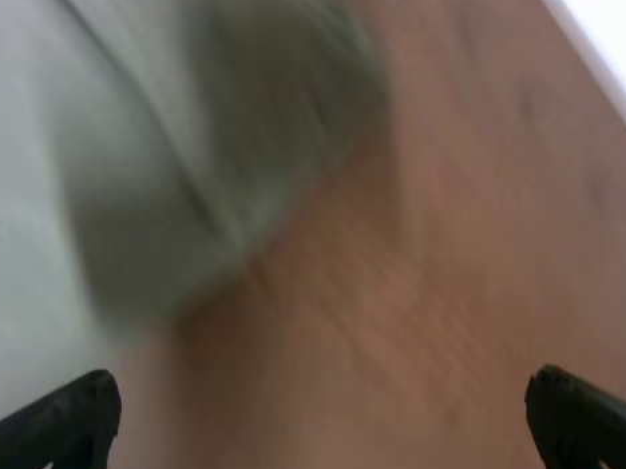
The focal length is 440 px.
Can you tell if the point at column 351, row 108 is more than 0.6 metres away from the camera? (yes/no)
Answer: No.
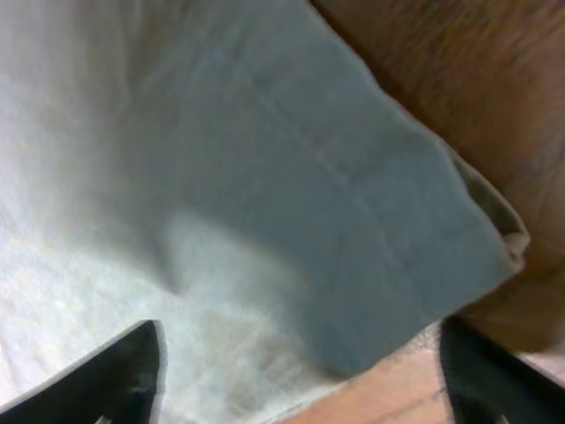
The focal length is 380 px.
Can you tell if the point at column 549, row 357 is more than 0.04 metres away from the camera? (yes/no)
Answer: Yes.
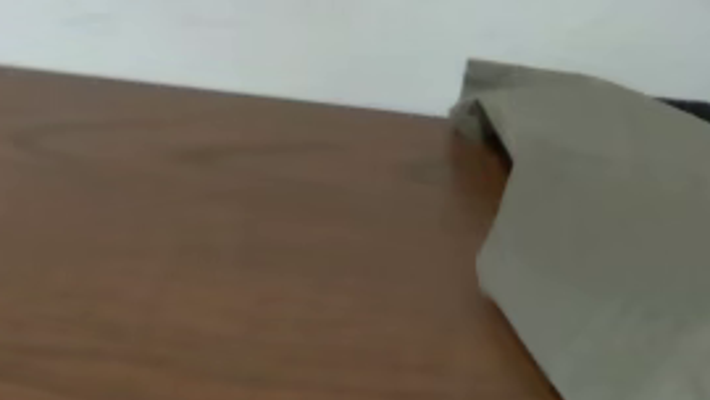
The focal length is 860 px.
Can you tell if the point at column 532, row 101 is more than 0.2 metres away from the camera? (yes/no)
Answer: Yes.
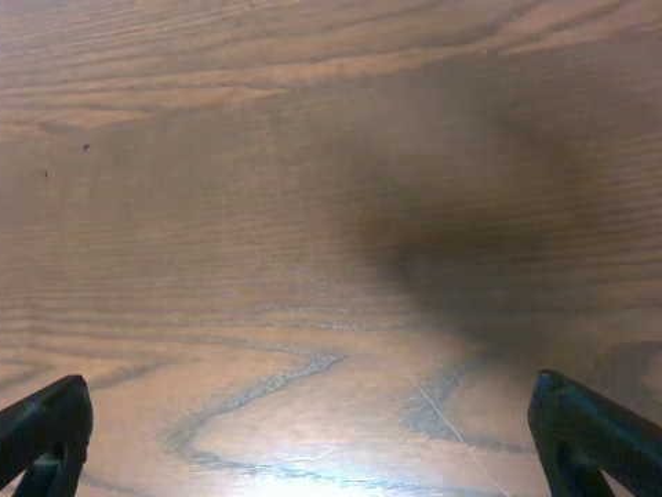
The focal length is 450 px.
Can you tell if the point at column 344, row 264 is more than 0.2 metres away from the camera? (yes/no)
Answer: Yes.
